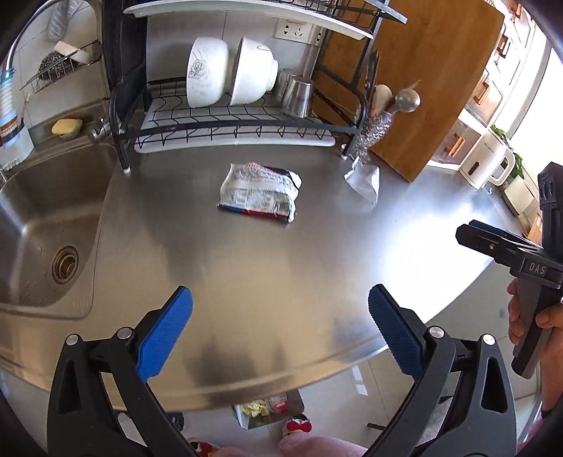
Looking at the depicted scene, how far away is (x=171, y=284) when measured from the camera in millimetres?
207

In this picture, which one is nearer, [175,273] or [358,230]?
[175,273]

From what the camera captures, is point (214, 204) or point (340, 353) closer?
point (340, 353)

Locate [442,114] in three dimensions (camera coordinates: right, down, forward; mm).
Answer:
(323, -226, 301)

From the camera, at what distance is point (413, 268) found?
292 millimetres

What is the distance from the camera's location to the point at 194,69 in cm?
26.2

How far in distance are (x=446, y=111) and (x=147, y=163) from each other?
1.854ft

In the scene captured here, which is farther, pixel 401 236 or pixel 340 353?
pixel 401 236

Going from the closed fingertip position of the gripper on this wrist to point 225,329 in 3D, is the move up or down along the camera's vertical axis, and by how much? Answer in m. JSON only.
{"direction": "down", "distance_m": 0.069}

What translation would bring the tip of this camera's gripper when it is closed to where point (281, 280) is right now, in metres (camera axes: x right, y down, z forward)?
(0.000, 0.026, 0.110)

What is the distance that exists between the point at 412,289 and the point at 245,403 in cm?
26.7

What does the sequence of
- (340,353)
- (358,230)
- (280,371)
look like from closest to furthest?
(280,371), (340,353), (358,230)

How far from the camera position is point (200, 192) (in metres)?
0.289

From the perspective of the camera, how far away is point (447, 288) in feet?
0.934

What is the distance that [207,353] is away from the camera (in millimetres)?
176

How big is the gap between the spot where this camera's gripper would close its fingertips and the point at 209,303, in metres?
0.116

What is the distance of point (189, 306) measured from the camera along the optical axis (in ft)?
0.340

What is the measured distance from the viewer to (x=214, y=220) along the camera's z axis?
268mm

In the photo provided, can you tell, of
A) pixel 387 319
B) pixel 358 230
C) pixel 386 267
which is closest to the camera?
pixel 387 319

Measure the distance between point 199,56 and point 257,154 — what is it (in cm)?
20.9

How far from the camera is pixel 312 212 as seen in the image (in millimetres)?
311

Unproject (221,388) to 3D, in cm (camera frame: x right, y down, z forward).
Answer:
(-5.7, 15.4, 15.7)

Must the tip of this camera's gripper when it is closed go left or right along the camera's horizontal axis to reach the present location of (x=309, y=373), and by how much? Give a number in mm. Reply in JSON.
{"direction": "right", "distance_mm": 28}

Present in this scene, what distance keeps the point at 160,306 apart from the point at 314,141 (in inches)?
14.16

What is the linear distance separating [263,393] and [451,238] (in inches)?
18.10

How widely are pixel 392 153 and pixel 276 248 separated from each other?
371 mm

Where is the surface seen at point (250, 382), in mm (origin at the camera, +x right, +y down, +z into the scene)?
(-30, 150, 168)
